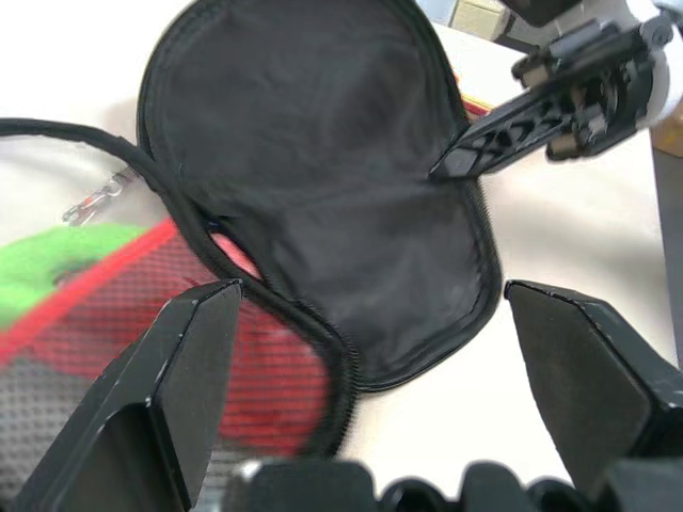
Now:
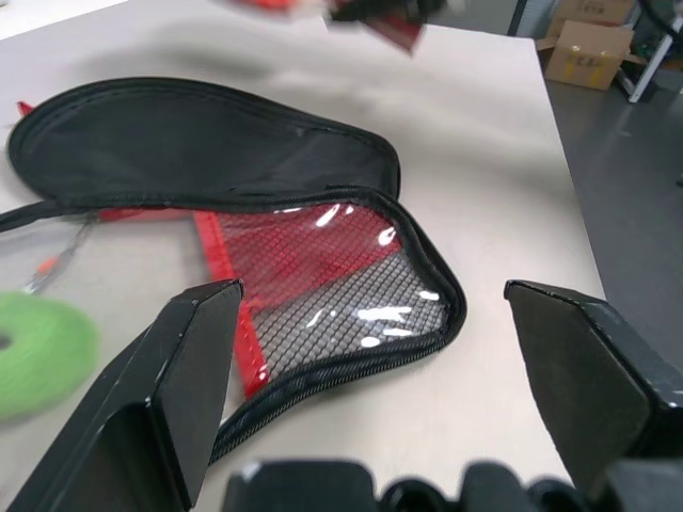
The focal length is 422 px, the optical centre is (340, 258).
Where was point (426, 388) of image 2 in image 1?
[476, 410]
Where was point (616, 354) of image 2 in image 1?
on the gripper
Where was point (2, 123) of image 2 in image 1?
[137, 67]
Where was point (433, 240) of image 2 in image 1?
[510, 271]
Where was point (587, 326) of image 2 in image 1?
on the gripper
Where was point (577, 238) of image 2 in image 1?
[659, 308]
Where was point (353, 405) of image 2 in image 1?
[404, 405]
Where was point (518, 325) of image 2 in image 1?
on the gripper
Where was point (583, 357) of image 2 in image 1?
on the gripper
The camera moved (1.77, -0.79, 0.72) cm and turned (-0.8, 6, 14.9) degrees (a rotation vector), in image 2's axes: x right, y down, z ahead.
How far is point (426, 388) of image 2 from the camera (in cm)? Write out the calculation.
Same point in image 1: (476, 410)
Lens distortion: small
Corrected for the turn = (476, 410) rotated by (0.8, -6, -14.9) degrees = (461, 366)
Shift in x = 461 - 426 = 35 px
Pixels from centre = 461 - 340 = 121 px
Depth = (focal length × move right - pixels from centre × move ahead) / shift = (422 × 1.77 - 121 × 0.72) / 35 = (746.94 - 87.12) / 35 = 659.82 / 35 = 18.9 cm
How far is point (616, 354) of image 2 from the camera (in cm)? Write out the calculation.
Same point in image 1: it moves with the camera, so can't triangulate
Depth ≈ 6.5 cm
